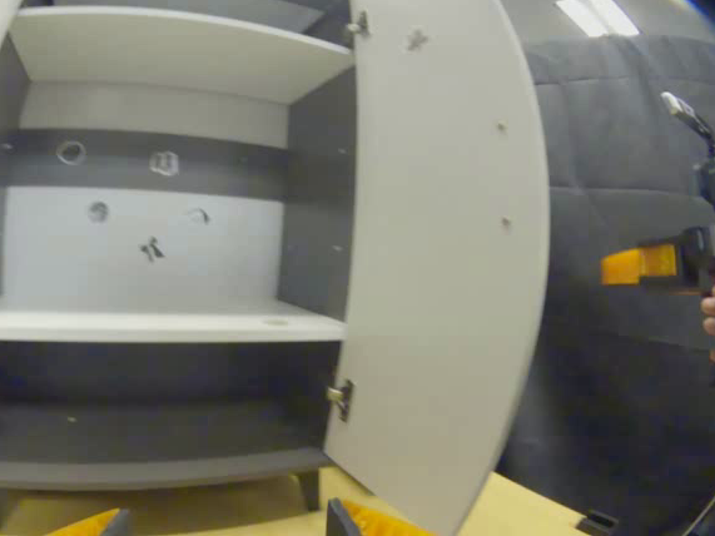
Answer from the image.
Need depth of the shelves at (154, 323) from the camera. Give it in centimetres. Answer in JSON.
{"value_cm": 40.0}

How far does the cabinet at (167, 231) lie from the point of view of this shot (centimetres)? Answer in JSON.
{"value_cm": 61.5}

Quick one: the surface at (422, 287) or the surface at (49, 259), which is farther out from the camera? Answer in JSON.
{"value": "surface at (49, 259)"}

How far is the shelves at (154, 323) located from the cabinet at (167, 231) (centimetres)? Answer in JSON.
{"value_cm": 27.5}

